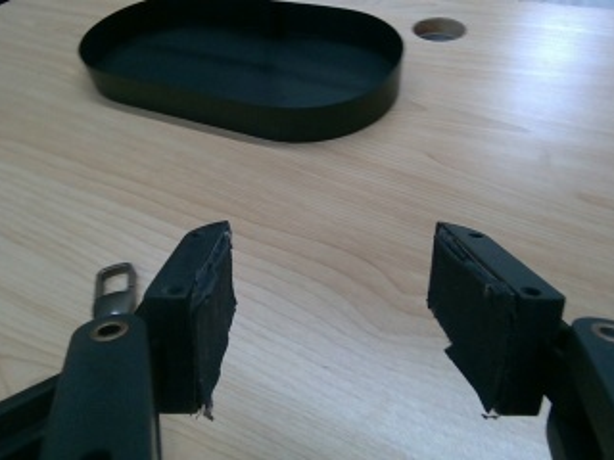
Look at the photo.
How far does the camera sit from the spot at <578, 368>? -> Approximately 6 cm.
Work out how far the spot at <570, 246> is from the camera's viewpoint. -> About 23 cm.
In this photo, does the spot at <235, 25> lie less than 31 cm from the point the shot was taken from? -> Nope
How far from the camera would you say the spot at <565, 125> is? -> Approximately 29 cm.
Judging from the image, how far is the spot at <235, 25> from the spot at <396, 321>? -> About 35 cm.
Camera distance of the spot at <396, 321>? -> 21 cm, roughly.
